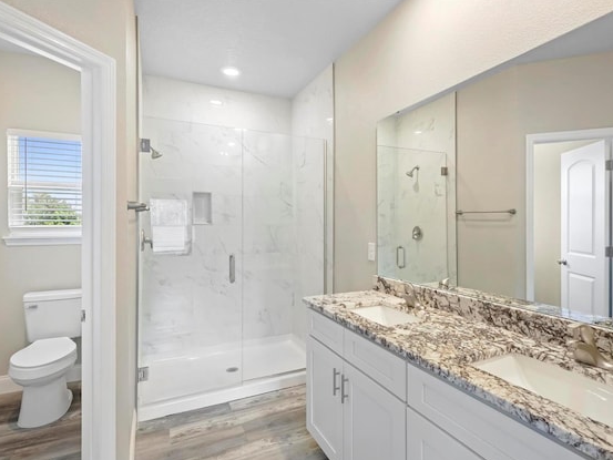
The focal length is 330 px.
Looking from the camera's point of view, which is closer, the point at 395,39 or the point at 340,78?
the point at 395,39

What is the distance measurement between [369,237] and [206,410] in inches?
65.7

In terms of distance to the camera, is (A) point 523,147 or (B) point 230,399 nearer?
(A) point 523,147

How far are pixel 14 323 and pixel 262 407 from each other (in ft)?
6.43

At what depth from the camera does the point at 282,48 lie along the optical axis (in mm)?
2526

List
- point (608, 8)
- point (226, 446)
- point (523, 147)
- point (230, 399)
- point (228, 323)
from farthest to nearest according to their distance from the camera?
point (228, 323) > point (230, 399) > point (226, 446) > point (523, 147) > point (608, 8)

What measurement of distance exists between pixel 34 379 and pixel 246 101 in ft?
9.11

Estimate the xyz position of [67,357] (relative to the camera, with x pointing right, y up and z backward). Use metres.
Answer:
(-1.58, -0.85, -2.29)

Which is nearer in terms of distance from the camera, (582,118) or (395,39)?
(582,118)

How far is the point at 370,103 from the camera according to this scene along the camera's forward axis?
2.30 meters

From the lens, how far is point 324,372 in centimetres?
172

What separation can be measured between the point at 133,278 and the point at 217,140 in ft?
4.84

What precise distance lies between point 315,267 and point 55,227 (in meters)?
2.09

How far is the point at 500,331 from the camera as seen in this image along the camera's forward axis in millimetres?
1297

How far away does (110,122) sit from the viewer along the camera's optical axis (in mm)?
1446

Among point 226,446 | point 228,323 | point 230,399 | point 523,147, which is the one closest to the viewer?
point 523,147

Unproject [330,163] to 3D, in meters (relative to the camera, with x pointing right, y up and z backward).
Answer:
(0.21, 0.56, -2.82)

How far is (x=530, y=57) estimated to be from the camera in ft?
4.22

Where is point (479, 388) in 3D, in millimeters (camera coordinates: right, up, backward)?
(454, -415, -844)

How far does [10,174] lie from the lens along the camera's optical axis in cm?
258

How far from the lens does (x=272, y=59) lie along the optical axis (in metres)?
2.71

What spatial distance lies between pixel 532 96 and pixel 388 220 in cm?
104

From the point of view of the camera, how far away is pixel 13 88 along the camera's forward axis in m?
2.57
